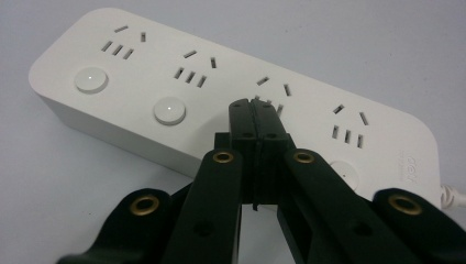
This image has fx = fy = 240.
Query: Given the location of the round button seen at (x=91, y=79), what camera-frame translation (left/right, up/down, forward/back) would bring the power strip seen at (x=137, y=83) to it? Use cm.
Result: left 2.1 centimeters, up 0.1 centimeters, back 0.4 centimeters
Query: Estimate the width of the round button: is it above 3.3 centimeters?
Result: no
